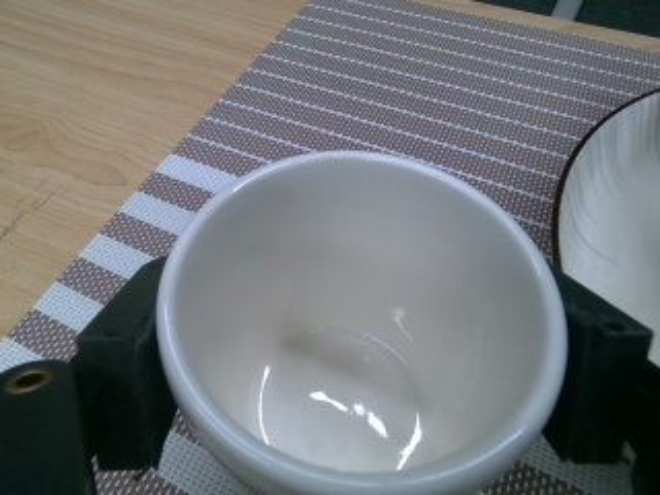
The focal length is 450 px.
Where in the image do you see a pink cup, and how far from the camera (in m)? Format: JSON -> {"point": null, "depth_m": null}
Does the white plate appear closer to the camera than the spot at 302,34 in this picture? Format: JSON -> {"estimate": true}
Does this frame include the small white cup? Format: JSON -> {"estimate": true}
